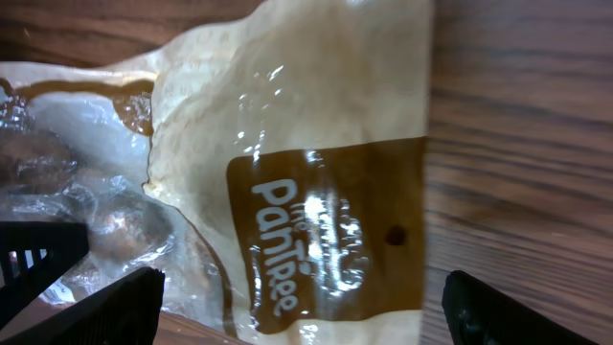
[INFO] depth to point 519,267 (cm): 11.0
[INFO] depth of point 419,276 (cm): 12.1
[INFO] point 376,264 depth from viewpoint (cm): 11.0
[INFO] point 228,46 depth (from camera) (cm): 10.2
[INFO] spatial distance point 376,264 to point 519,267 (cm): 5.1
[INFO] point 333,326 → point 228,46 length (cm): 10.7
